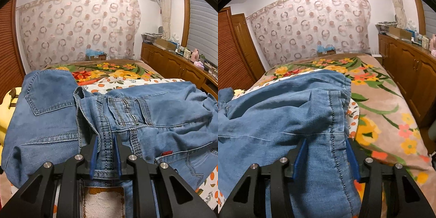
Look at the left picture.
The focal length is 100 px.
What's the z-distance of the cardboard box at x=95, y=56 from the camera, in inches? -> 60.8
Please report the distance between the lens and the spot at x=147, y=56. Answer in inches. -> 68.4
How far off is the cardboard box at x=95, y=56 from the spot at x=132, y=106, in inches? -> 64.2
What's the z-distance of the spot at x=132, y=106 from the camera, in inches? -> 7.2
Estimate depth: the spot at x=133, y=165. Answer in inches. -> 2.7
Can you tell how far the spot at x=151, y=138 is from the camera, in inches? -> 5.5
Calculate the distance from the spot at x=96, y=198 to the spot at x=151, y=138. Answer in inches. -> 4.5
